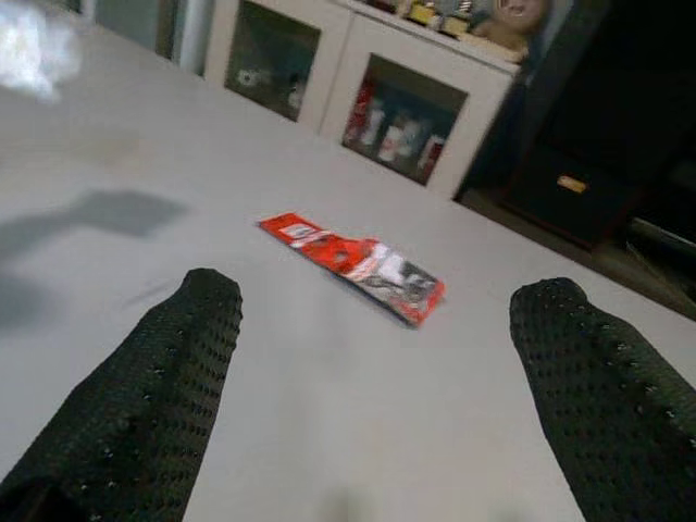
From where the picture was taken, the wrapper at (353, 266) is about 0.334 m away.
The Euclidean distance from the wrapper at (353, 266) to the spot at (608, 424) measures 0.269 m.
Looking through the camera, the spot at (554, 64) is about 1.016 m away.
For the spot at (334, 101) versus the spot at (186, 369), closer to the camera is the spot at (186, 369).
From the lens, the spot at (608, 424) is about 0.068 m away.
